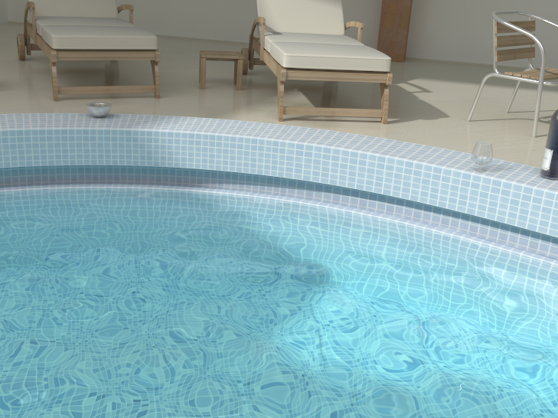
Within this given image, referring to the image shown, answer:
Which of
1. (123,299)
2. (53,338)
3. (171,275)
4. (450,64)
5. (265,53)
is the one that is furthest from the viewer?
(450,64)

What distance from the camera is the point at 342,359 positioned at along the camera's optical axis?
2.27 m

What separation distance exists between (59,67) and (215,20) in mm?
2674

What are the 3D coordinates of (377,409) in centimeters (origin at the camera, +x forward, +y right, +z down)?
(203, 29, 59)

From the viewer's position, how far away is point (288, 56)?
4.20m

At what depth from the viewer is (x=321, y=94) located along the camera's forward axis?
528 centimetres

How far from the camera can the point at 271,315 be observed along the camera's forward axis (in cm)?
251

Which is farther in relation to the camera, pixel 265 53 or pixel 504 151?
pixel 265 53

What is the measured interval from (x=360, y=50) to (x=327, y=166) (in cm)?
128

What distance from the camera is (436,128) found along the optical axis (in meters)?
4.40

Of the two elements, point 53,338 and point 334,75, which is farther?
point 334,75

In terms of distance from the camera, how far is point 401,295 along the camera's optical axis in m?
2.73

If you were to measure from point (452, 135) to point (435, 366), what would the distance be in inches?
90.9

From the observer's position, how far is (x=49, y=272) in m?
2.72

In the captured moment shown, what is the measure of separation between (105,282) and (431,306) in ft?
4.21

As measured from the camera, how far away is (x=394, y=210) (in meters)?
3.59

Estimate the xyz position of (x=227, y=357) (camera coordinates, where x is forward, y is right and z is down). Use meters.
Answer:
(2.23, -0.17, 0.49)

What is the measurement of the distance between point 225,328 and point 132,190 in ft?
5.02

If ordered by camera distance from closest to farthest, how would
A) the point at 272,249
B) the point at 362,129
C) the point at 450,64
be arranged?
the point at 272,249 < the point at 362,129 < the point at 450,64

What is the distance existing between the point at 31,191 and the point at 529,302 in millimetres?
2512

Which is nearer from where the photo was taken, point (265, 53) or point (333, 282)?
point (333, 282)

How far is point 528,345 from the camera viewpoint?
2.43 meters

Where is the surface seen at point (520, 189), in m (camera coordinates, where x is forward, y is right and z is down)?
(3.11, 1.10, -0.09)
